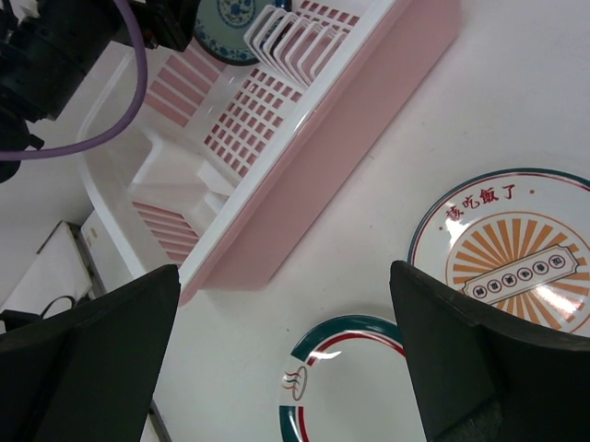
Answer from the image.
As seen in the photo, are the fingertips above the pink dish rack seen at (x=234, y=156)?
no
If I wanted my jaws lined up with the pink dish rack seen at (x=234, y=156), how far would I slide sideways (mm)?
left by 78 millimeters
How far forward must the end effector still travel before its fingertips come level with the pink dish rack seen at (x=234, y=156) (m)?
roughly 0.309 meters
